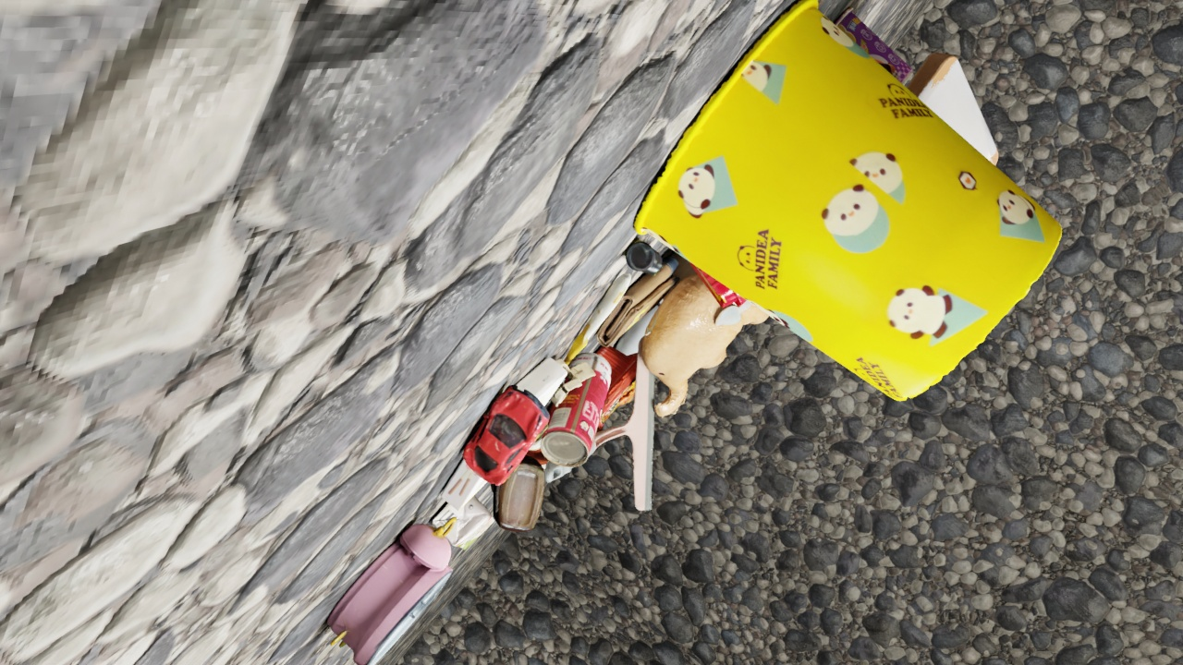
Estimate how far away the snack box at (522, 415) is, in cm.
80.5
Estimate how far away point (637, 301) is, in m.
1.004
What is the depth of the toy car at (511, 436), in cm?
72.1
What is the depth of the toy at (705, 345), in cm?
107.4
